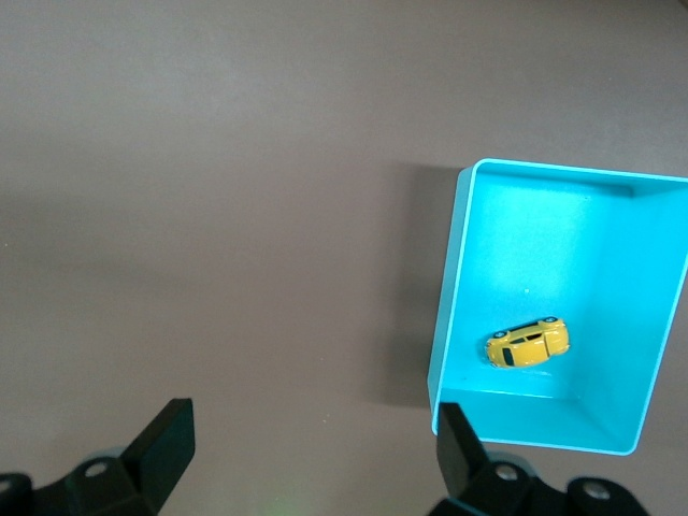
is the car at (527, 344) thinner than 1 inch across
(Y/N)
N
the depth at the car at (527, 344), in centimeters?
roughly 53.0 centimeters
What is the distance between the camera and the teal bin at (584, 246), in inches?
roughly 20.9 inches
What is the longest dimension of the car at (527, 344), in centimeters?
roughly 10.6 centimeters
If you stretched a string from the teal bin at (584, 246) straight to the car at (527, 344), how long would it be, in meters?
roughly 0.146 meters
